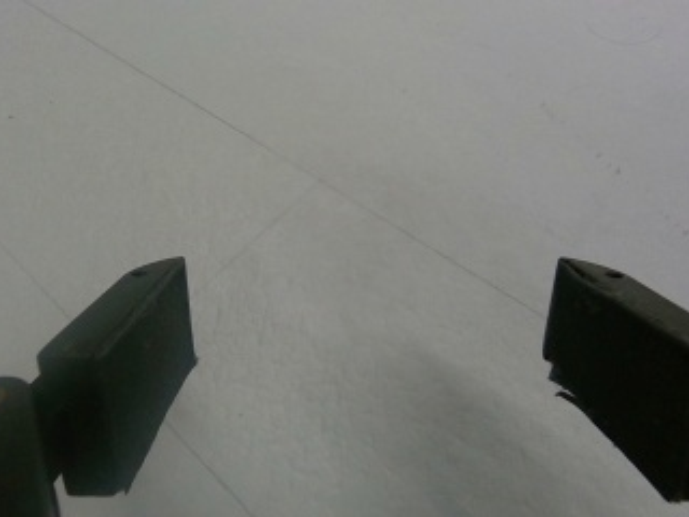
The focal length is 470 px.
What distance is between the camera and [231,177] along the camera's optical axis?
17.5cm

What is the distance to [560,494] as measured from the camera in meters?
0.12

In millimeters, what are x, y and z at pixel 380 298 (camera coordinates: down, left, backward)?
(13, -11, -148)

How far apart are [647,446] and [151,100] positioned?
206mm

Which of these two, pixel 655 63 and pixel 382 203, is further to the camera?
pixel 655 63

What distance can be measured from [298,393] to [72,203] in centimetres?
11.2

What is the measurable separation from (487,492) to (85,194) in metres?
0.17

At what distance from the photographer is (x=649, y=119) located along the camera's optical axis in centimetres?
19.2

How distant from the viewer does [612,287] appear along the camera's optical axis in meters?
0.08

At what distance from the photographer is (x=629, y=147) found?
184 mm

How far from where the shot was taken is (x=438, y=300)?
148 mm

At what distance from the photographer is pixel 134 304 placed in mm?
74

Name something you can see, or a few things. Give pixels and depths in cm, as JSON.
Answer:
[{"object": "bare white table", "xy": [356, 130], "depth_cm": 18.8}]

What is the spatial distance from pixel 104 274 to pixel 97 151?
6.1 centimetres

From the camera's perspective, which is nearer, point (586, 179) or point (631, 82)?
point (586, 179)

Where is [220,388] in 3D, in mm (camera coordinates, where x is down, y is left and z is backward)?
(37, 35, -132)

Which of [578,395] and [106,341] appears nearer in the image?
[106,341]

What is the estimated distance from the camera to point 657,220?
0.542ft
